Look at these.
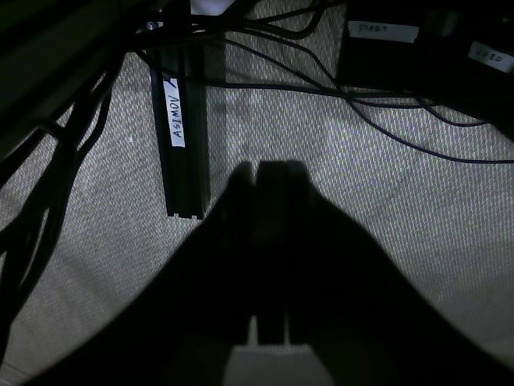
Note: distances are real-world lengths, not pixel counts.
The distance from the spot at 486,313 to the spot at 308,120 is 0.553 m.
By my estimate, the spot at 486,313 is 0.814 m from the camera.
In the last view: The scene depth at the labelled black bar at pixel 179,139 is 0.670 m.
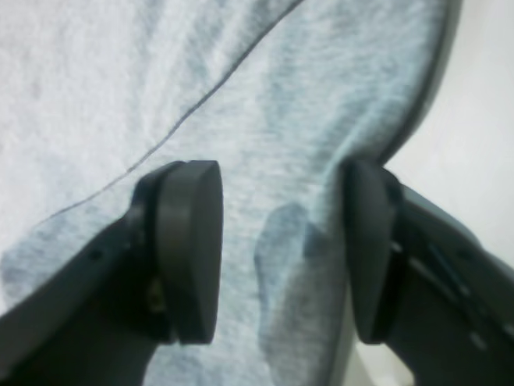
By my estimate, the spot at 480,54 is 0.109 m from the camera.
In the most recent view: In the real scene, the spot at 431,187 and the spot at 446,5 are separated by 0.051 m, point to point.
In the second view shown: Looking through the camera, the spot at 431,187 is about 0.112 m away.
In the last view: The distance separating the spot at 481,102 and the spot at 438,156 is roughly 0.017 m.
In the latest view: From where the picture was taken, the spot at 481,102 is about 0.107 m away.
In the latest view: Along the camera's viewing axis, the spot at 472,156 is 0.106 m out.
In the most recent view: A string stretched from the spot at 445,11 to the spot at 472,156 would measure 0.042 m.
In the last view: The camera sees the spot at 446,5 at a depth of 0.115 m.
